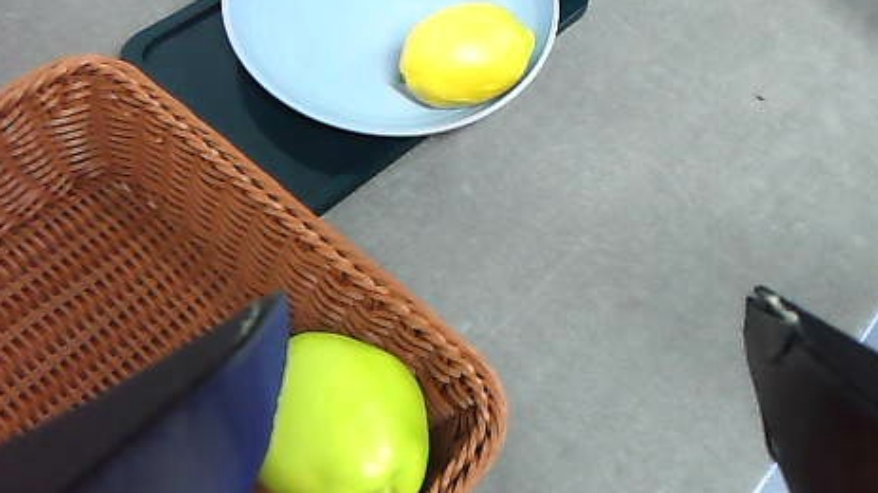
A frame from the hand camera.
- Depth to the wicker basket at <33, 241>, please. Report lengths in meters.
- 0.438 meters
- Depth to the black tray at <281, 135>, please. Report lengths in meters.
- 0.497 meters
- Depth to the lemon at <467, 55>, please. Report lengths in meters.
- 0.486 meters
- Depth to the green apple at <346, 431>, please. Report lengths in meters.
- 0.333 meters
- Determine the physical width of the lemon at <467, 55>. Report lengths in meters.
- 0.076 meters
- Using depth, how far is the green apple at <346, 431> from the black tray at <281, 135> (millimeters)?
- 213 millimeters
